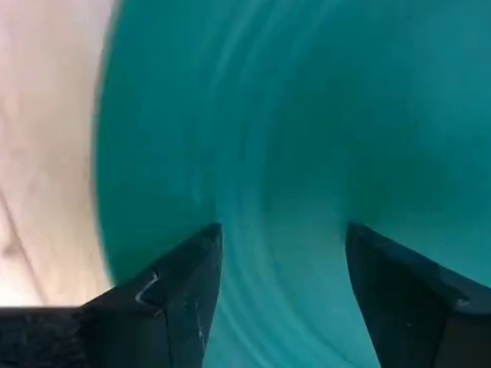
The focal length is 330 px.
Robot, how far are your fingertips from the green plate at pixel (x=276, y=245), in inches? 0.4 in.
